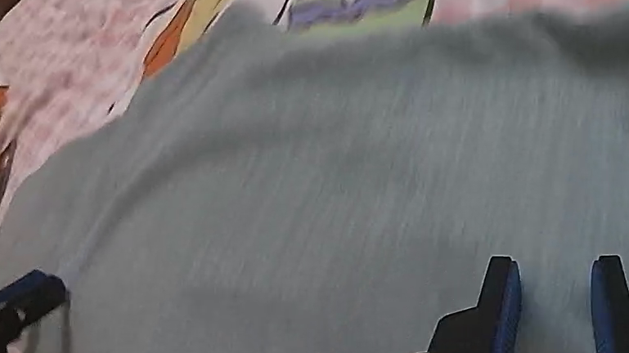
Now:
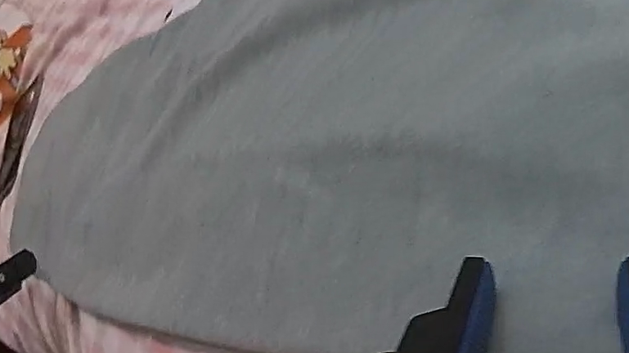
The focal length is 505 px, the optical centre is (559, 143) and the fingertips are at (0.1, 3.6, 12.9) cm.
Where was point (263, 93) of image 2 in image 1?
[160, 224]
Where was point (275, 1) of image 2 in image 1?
[172, 129]
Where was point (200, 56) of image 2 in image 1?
[121, 172]
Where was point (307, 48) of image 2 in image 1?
[197, 183]
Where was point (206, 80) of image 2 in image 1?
[124, 199]
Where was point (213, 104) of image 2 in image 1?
[129, 222]
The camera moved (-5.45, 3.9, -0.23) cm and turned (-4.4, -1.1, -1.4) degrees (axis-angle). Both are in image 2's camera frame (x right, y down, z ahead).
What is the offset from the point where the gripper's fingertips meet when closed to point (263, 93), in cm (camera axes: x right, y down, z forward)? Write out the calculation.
Match in image 1: (160, 224)
Lens distortion: too large to triangulate
Depth ≈ 17.7 cm
Right of the camera ≈ -11.9 cm
Down from the camera ≈ -2.0 cm
Offset = (right, down, depth) - fingertips = (-11.9, -2.0, 17.7) - (0.1, 3.6, 12.9) = (-12.0, -5.6, 4.8) cm
Between the fingers? no
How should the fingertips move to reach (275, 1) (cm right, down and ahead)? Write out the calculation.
Match in image 1: (172, 129)
Lens distortion: too large to triangulate
Depth ≈ 19.9 cm
Right of the camera ≈ -13.1 cm
Down from the camera ≈ -6.6 cm
Offset = (right, down, depth) - fingertips = (-13.1, -6.6, 19.9) - (0.1, 3.6, 12.9) = (-13.2, -10.2, 7.0) cm
Between the fingers? no
